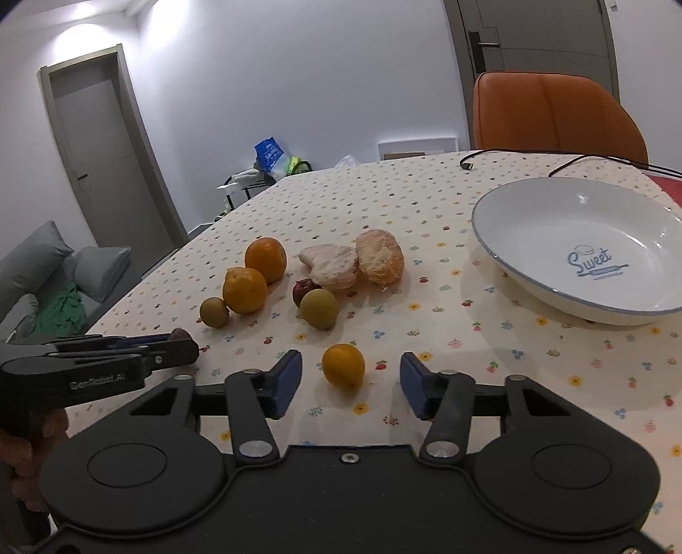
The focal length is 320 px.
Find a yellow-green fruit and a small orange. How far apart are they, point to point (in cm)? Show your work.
Yellow-green fruit: pixel (318, 308), depth: about 21.9 cm
Small orange: pixel (264, 255), depth: about 27.9 cm
Difference in the image plane: about 7.0 cm
Depth difference = 27.9 - 21.9 = 6.0 cm
Total distance = sqrt(difference in the image plane^2 + depth difference^2) = sqrt(7.0^2 + 6.0^2) = 9.2 cm
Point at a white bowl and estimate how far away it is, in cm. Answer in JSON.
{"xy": [597, 251], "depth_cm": 21.1}
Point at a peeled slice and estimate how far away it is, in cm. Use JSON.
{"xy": [380, 255], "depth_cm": 24.7}
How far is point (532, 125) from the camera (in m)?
0.548
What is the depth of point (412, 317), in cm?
21.5
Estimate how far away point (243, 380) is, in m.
0.090
